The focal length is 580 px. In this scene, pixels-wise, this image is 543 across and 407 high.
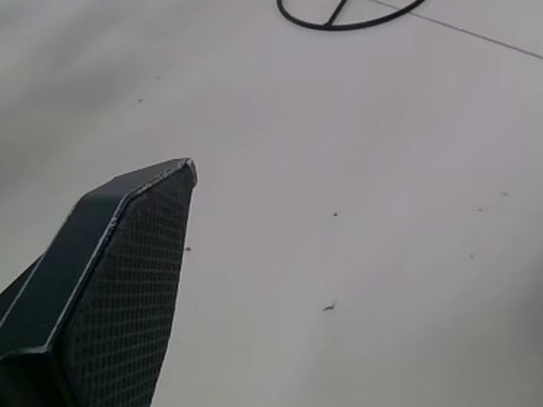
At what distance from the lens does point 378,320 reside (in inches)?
9.31

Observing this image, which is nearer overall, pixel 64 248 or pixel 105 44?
pixel 64 248

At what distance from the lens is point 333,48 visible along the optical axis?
374 millimetres

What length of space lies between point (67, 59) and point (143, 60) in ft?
0.23

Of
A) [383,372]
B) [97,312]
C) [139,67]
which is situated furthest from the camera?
[139,67]

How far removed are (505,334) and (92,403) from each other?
0.19 meters

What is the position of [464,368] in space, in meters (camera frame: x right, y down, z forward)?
(0.072, 0.061, 0.214)

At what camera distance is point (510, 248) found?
9.54 inches

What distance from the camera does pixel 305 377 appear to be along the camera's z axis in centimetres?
22.8

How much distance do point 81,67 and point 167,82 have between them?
84 millimetres

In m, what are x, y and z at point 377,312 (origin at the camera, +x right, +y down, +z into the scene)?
(0.044, 0.045, 0.239)

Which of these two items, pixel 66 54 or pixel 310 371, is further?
pixel 66 54

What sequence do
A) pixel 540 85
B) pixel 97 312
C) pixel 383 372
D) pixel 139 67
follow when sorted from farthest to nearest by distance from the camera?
pixel 139 67 > pixel 540 85 > pixel 383 372 > pixel 97 312

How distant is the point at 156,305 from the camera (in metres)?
0.08

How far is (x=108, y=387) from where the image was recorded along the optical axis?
2.76 inches

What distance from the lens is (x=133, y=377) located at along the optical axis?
7.6 centimetres

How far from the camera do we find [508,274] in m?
0.23

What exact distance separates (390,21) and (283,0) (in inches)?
3.75

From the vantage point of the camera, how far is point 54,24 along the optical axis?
0.49m

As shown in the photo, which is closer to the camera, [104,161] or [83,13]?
[104,161]

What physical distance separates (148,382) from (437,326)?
17.1cm

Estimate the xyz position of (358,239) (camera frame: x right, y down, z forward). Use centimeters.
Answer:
(4.0, 1.6, 26.6)

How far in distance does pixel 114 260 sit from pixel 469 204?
222 mm
